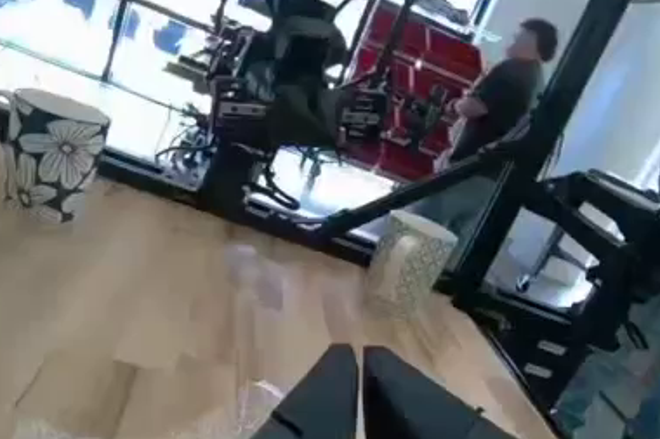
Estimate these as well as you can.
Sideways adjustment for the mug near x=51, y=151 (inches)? It comes to 9.1 inches to the left.
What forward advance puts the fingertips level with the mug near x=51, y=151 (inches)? 15.1 inches forward.
